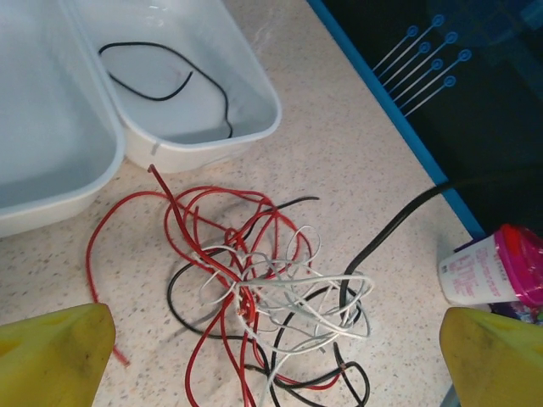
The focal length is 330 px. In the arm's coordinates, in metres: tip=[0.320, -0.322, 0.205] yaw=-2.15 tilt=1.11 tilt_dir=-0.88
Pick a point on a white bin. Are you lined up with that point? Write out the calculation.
White bin: pixel (178, 135)
Spot straight below the gripper: (140, 371)
Gap right in the picture ≈ -0.011 m (measured parallel to the ground, though from here the point appears right of the landing spot)
Gap up in the picture ≈ 0.216 m
Picture right, in the arm's axes = (cos(yaw), sin(yaw)) = (cos(-2.15), sin(-2.15)) = (-0.547, -0.837)
Picture up, in the arm's axes = (-sin(yaw), cos(yaw)) = (0.837, -0.547)
Move = gap right × picture right + gap up × picture up = -0.011 × (-0.547, -0.837) + 0.216 × (0.837, -0.547) = (0.187, -0.109) m
New position = tip + move = (0.320, -0.322) + (0.187, -0.109) = (0.507, -0.431) m
Distance to move = √(0.187² + (-0.109)²) = 0.216 m
Lined up (within 0.02 m)? 0.216 ≥ 0.02, so no
